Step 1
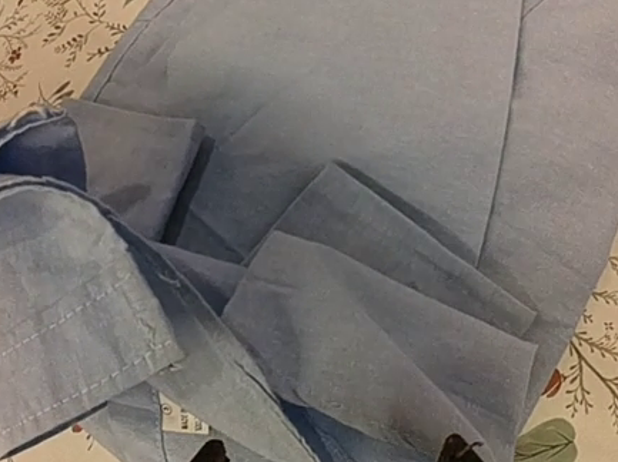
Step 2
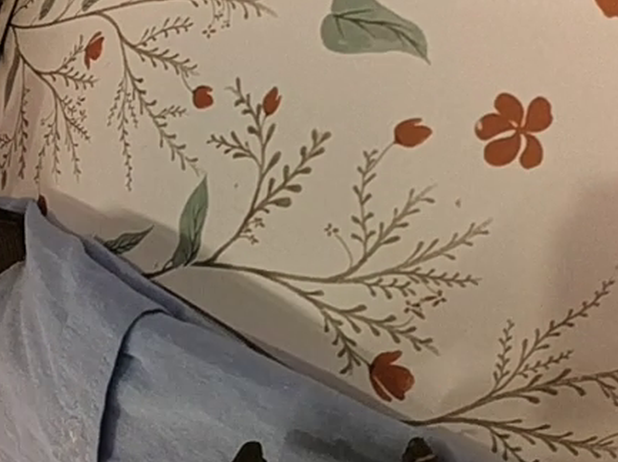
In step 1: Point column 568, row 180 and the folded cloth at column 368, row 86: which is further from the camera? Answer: folded cloth at column 368, row 86
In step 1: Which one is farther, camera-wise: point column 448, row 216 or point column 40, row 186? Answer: point column 448, row 216
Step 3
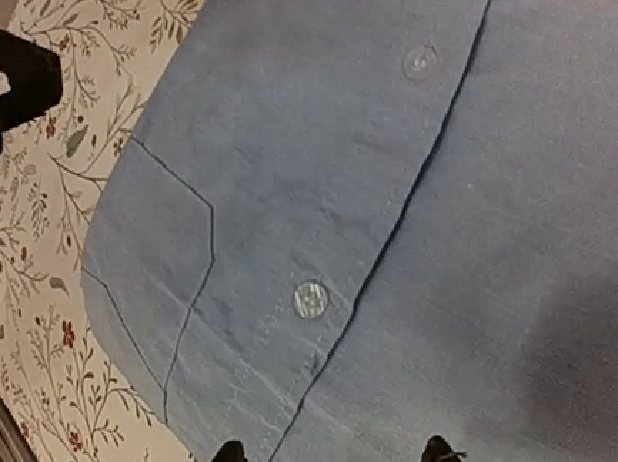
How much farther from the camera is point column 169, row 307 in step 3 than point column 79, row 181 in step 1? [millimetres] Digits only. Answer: 48
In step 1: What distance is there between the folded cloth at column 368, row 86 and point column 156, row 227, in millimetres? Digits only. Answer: 104
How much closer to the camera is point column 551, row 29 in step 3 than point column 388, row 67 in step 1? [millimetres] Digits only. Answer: 54
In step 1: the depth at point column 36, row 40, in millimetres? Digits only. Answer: 292
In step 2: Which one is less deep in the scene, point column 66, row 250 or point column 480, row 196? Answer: point column 480, row 196
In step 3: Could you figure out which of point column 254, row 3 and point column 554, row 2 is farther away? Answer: point column 254, row 3
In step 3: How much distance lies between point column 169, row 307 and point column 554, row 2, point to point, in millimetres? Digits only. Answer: 193
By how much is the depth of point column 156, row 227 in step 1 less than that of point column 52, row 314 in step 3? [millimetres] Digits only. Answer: 124
